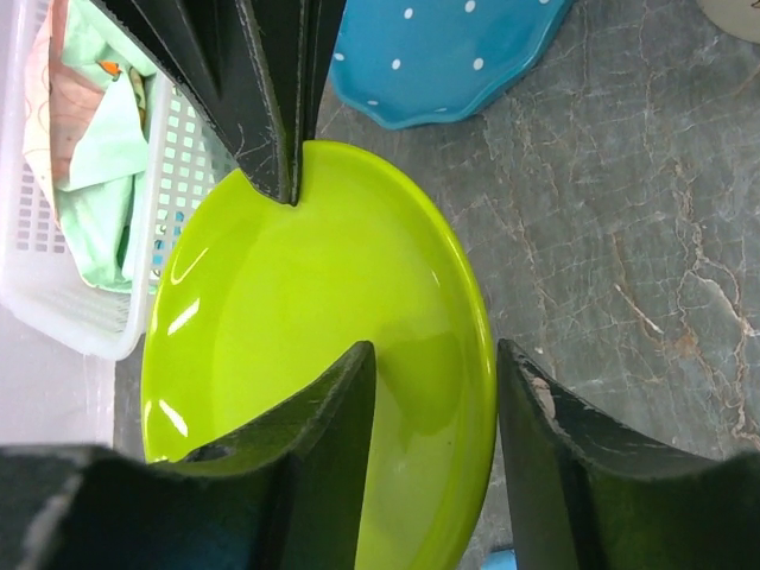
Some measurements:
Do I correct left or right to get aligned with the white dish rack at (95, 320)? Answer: Left
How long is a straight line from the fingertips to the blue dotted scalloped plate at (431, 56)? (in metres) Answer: 0.240 metres
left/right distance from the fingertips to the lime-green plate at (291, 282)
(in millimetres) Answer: Left: 50 millimetres
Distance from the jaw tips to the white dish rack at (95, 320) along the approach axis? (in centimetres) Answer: 15.4 centimetres
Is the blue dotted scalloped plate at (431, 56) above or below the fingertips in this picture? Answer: Above
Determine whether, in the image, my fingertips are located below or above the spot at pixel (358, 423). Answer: Above
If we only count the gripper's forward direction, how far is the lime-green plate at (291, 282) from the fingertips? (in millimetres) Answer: 34 millimetres
